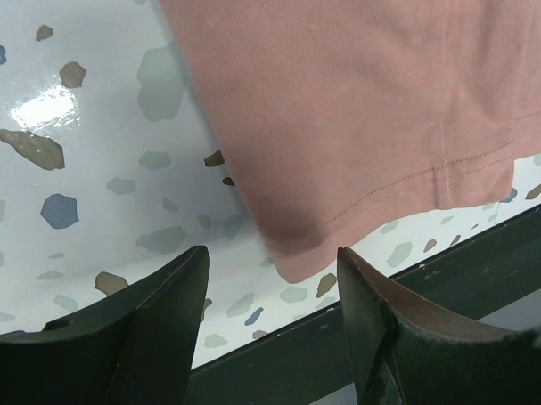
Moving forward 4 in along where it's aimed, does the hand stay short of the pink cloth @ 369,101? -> no
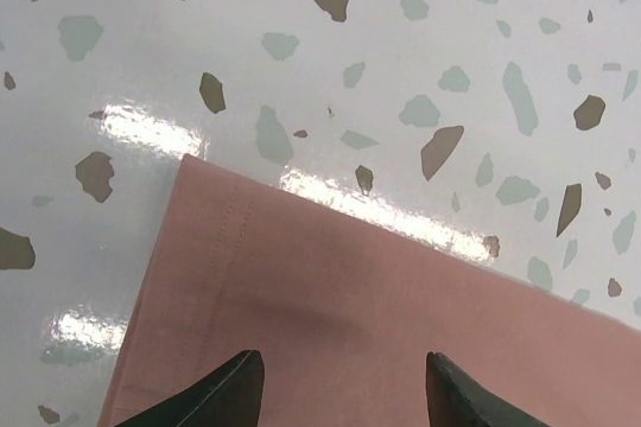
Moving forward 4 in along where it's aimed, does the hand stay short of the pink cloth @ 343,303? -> no
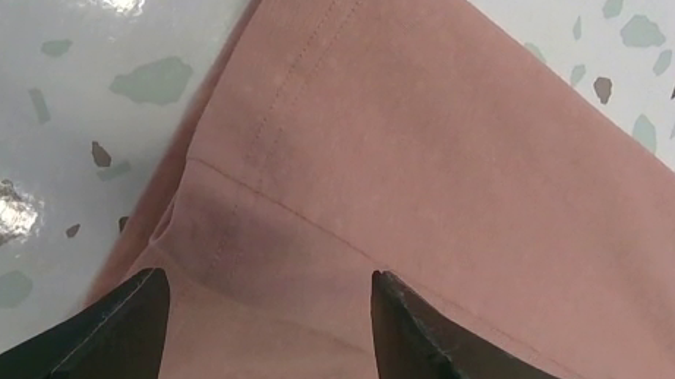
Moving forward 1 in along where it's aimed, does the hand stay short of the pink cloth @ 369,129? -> yes
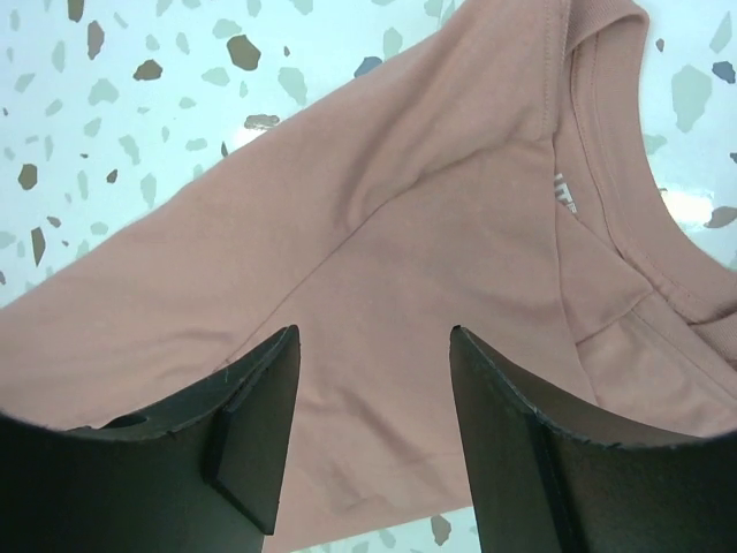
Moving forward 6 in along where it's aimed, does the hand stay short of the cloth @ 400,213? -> no
